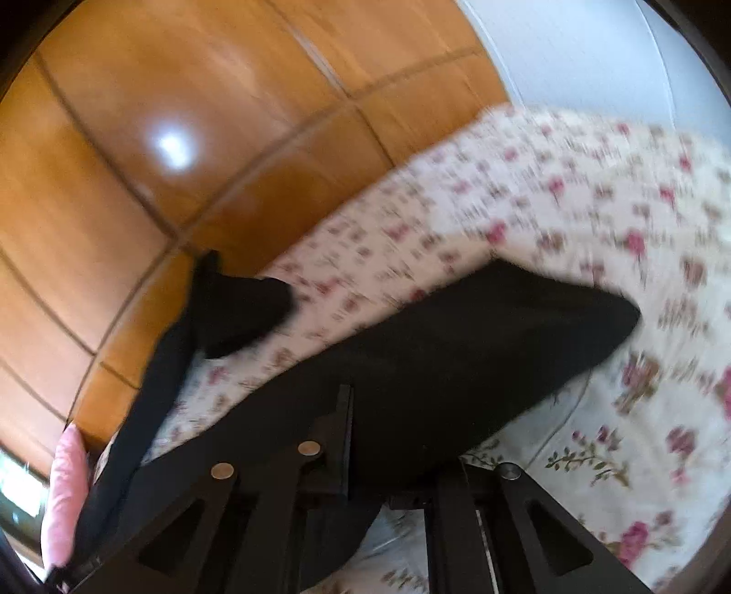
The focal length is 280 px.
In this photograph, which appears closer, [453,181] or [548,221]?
[548,221]

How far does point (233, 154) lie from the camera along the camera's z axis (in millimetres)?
403

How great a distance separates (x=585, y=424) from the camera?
89mm

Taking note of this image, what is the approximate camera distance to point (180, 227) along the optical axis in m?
0.435

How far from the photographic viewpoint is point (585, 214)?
6.71 inches

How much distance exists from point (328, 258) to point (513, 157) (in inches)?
11.41

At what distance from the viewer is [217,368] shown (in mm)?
322

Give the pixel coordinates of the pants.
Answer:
(480, 357)

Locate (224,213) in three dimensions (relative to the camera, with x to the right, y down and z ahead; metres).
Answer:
(-0.258, -0.192, 0.453)

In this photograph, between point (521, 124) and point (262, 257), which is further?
point (262, 257)

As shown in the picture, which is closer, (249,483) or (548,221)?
(249,483)

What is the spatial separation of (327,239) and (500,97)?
0.569 m

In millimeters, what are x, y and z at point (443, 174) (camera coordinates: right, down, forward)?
(118, -208, 362)

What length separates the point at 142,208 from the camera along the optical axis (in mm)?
386

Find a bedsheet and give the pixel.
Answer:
(594,206)

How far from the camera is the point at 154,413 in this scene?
0.326 meters

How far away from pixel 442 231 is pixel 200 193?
0.430m

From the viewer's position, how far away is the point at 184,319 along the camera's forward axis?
39.5cm

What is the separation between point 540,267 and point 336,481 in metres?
0.189
